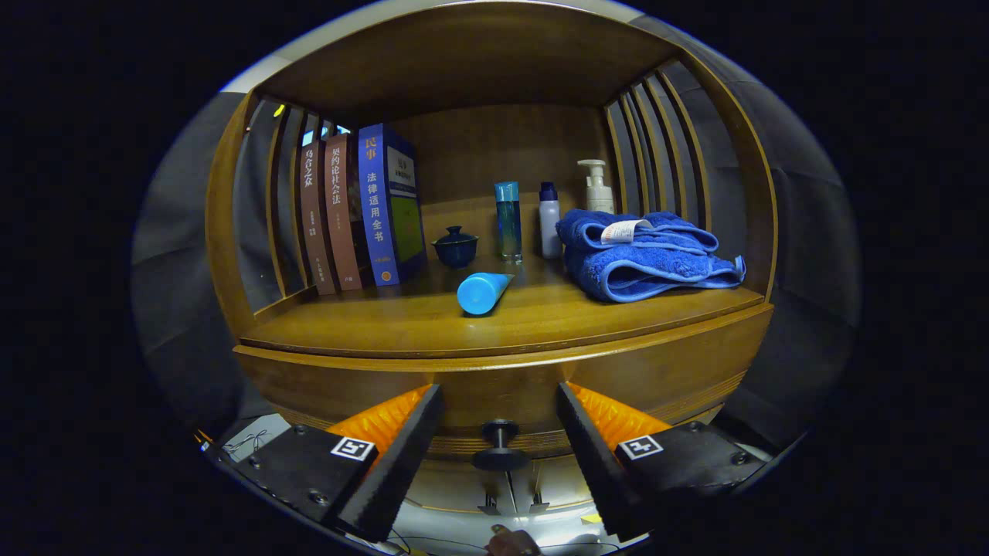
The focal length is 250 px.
If the gripper drifted off the white pump bottle @ (599, 191) and ended up over the blue book, which way did it drift, left or right? Answer: Left
To tow the blue towel @ (674, 234) toward the nearer side edge of the picture, do you pull it left? Answer: No
Suppose a pointer is wrongly resting on the blue book instead of the white pump bottle @ (599, 191). To fix it, should it slide right or left in the picture? Answer: Right
Which of the blue tube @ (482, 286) or the white pump bottle @ (599, 191) would a wiper moving upward from the image's bottom border reach sooner? Answer: The blue tube
